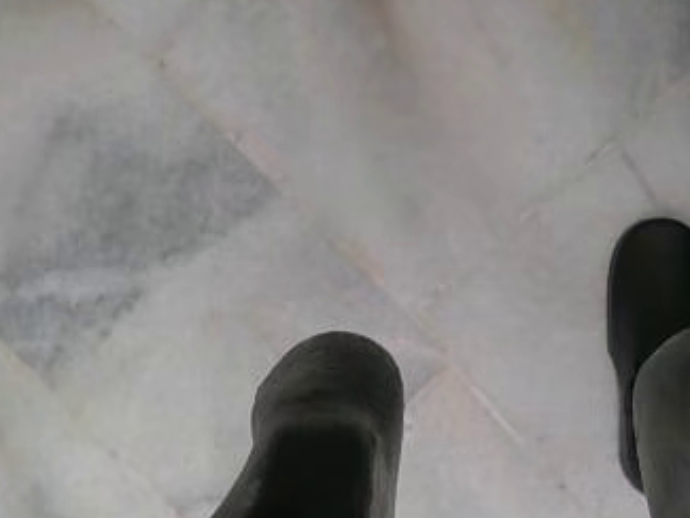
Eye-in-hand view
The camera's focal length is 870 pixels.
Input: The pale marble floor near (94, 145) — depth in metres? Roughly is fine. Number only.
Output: 0.67
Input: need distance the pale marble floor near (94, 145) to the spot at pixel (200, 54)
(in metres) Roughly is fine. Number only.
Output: 0.10
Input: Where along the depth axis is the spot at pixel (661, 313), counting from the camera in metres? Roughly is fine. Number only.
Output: 0.55
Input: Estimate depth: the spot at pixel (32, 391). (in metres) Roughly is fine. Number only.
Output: 0.70
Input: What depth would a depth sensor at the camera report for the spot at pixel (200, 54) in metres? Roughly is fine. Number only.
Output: 0.64
